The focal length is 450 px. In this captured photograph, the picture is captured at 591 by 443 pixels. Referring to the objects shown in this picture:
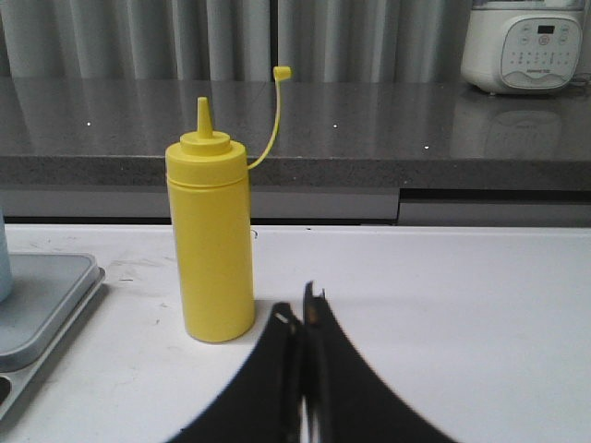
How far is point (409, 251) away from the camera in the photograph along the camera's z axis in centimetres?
53.5

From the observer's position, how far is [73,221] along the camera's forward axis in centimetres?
61.4

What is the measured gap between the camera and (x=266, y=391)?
0.074 m

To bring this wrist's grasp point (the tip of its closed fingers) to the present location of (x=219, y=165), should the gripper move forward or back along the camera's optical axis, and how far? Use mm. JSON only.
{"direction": "forward", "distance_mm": 212}

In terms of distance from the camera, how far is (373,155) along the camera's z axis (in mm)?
569

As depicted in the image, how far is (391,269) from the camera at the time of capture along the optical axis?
19.63 inches

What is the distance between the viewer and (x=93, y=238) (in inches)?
22.22

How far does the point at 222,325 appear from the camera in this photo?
38.4cm

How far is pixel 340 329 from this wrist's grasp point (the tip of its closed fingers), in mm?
23

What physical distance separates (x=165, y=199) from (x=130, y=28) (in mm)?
677

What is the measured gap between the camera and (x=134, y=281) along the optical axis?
18.75 inches

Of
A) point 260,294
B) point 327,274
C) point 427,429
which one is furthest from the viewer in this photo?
point 327,274

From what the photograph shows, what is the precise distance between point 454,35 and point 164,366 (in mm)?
1047

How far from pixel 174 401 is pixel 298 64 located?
3.080ft

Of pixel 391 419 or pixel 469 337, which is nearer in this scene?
pixel 391 419

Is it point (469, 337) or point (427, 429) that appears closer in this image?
point (427, 429)

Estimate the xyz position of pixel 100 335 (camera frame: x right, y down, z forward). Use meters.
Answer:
(-0.167, 0.109, 0.399)

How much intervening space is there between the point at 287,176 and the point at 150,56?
28.72 inches

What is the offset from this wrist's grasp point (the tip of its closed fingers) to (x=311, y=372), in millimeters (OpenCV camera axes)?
(1, -1, -29)

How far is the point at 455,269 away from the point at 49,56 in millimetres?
1106

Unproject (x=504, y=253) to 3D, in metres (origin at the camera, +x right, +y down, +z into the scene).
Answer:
(0.245, 0.049, 0.529)

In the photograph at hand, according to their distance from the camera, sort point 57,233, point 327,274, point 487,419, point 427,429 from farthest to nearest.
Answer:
1. point 57,233
2. point 327,274
3. point 487,419
4. point 427,429

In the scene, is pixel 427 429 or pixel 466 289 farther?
pixel 466 289

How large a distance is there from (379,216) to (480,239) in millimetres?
125

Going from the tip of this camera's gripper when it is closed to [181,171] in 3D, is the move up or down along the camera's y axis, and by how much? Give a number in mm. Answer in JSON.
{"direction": "up", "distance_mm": 60}

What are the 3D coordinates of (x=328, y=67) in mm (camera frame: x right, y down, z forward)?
(86, -347, 1105)

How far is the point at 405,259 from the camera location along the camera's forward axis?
20.36 inches
